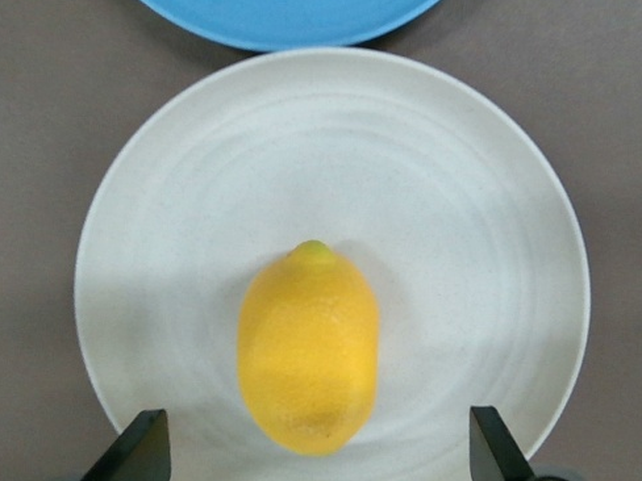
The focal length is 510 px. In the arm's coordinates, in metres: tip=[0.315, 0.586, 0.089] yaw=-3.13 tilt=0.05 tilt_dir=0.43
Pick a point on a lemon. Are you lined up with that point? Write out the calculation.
Lemon: at (307, 344)
Where the gripper would land: (326, 384)
Gap right in the picture ≈ -0.008 m
Gap up in the picture ≈ 0.014 m
Picture right, in the arm's axes = (cos(yaw), sin(yaw)) = (cos(-3.13), sin(-3.13)) = (-1.000, -0.012)
Picture up, in the arm's axes = (-sin(yaw), cos(yaw)) = (0.012, -1.000)
Move = gap right × picture right + gap up × picture up = -0.008 × (-1.000, -0.012) + 0.014 × (0.012, -1.000) = (0.008, -0.014) m
Goal = tip + move = (0.315, 0.586) + (0.008, -0.014) = (0.323, 0.572) m
Distance to move = √(0.008² + (-0.014)²) = 0.016 m
Lined up (within 0.02 m)? 0.016 < 0.02, so yes
